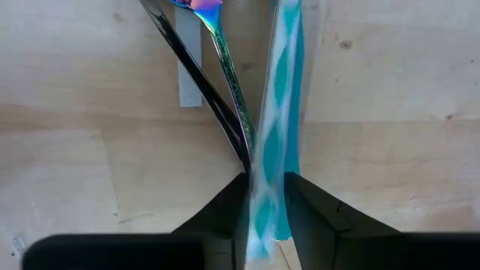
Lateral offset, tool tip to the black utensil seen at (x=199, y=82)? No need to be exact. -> Left by 3 centimeters.
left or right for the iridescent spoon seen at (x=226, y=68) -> Left.
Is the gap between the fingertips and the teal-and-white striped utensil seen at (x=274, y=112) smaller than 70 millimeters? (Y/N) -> Y.
